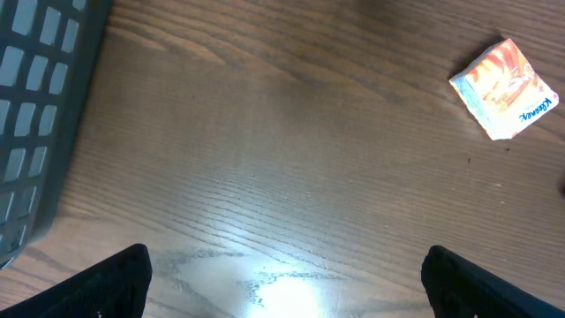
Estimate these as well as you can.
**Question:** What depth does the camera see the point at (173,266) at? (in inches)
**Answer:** 12 in

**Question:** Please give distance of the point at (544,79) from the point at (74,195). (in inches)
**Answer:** 19 in

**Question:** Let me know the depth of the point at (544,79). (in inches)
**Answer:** 11 in

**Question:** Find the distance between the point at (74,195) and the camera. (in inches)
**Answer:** 12 in

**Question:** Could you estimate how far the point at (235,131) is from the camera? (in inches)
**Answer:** 11 in

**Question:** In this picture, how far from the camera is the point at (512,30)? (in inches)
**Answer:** 11 in

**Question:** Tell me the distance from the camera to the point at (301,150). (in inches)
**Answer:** 11 in

